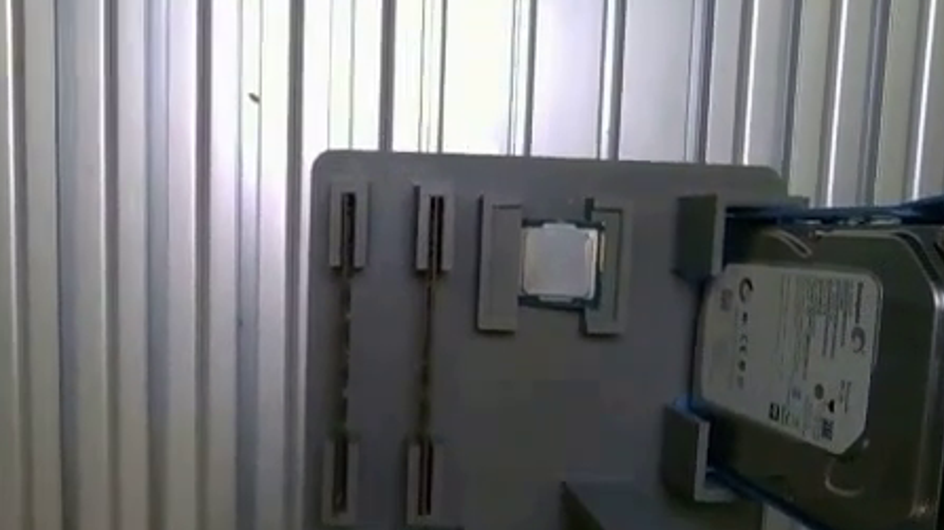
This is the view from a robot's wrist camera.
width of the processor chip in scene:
31 millimetres
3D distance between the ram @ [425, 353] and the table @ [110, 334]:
140 millimetres
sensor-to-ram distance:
366 millimetres
